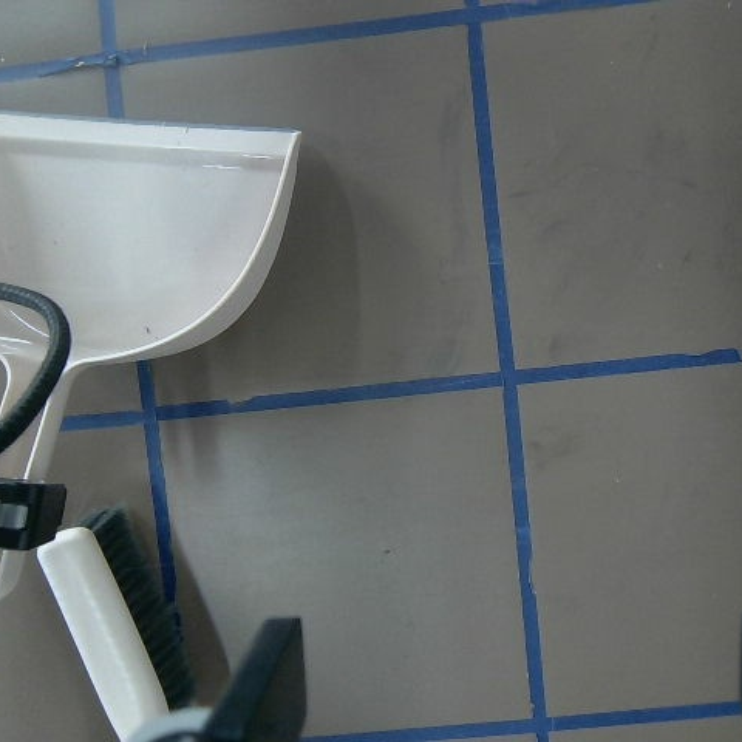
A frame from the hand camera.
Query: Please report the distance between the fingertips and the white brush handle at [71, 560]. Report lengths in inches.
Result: 15 inches
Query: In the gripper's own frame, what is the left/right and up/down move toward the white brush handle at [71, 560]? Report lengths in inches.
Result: 10 inches to the left and 3 inches down
